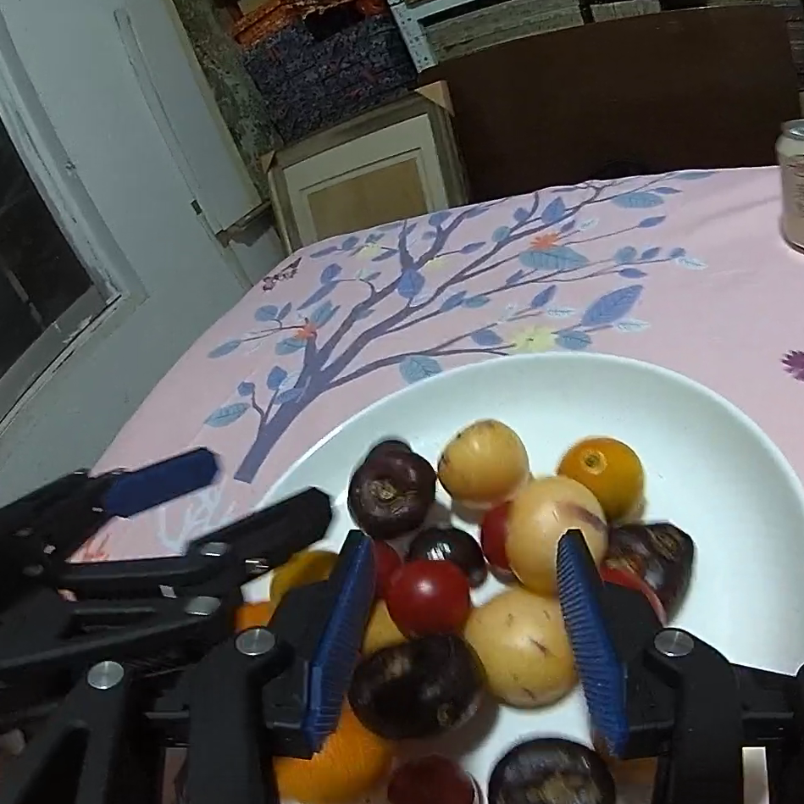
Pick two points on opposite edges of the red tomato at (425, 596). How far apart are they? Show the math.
Real size ≈ 2.9 cm
Opposite edges: (386, 600), (469, 593)
Size in the image = √((469 - 386)² + (600 - 593)²) = 83 px
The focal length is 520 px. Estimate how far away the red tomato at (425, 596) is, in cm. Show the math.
Distance = focal length · real size / size in the image = 520 · 2.9 / 83 = 18.2 cm
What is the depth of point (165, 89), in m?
1.108
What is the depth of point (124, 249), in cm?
113.9
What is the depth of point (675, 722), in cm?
6.1
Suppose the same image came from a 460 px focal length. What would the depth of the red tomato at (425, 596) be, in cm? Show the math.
Distance = focal length · real size / size in the image = 460 · 2.9 / 83 = 16.1 cm
